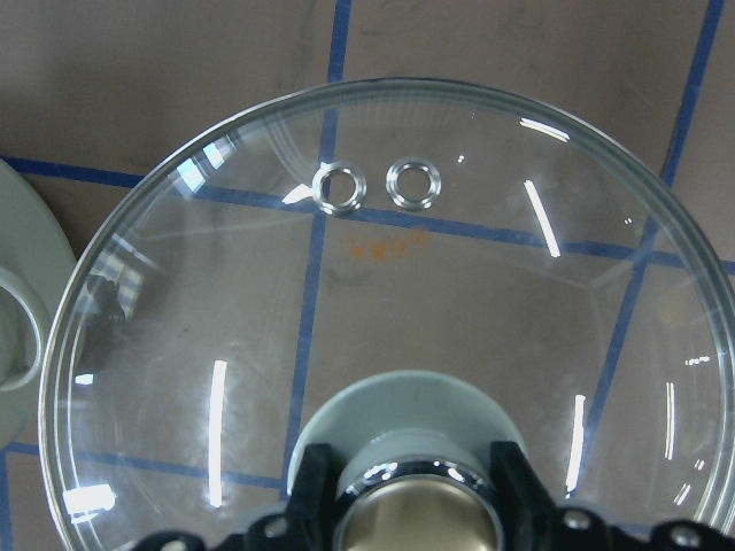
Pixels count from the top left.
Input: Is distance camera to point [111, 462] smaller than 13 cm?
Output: No.
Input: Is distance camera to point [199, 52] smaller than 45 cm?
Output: Yes.
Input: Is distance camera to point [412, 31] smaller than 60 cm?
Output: Yes.
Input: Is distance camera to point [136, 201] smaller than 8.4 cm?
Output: No.
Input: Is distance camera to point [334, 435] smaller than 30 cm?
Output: Yes.
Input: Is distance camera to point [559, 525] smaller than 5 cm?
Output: No.
